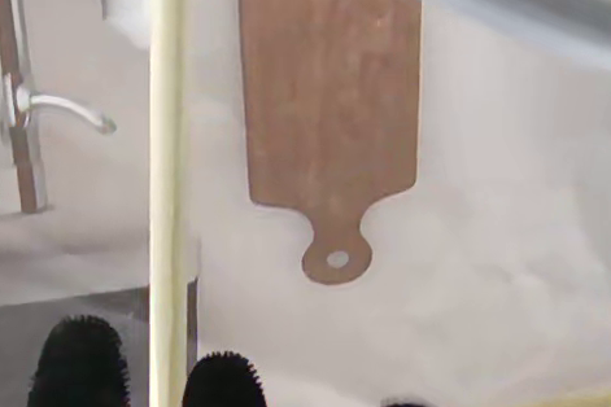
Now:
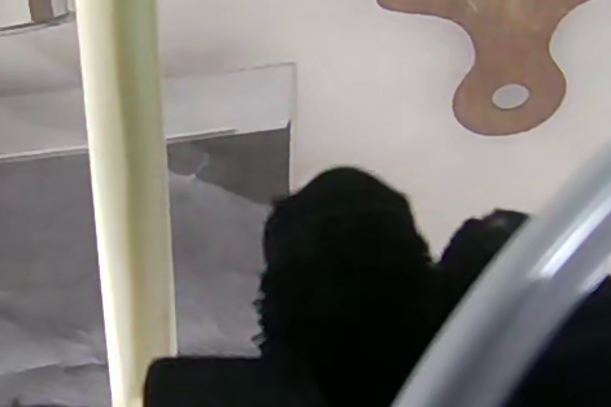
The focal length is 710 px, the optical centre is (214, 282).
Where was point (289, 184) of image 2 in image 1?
[195, 320]
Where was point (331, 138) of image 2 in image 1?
[224, 289]
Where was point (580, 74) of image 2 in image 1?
[380, 244]
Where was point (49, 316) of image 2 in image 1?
out of view
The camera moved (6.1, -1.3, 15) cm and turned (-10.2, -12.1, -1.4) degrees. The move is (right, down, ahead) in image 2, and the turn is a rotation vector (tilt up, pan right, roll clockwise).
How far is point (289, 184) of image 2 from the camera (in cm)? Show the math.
Match in image 1: (195, 320)
Lens distortion: small
Corrected for the turn = (195, 320) rotated by (10.2, 12.1, 1.4) degrees = (348, 194)
Shift in x = 348 - 289 = 59 px
Pixels from centre = 348 - 214 = 134 px
Depth = (focal length · move right - pixels from centre · move ahead) / shift = (710 · 6.1 - 134 · 15) / 59 = (4331 - 2010) / 59 = 2321 / 59 = 39.3 cm
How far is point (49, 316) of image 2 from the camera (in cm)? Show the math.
Match in image 1: out of view, so can't triangulate
Depth by eye ≈ 40.0 cm
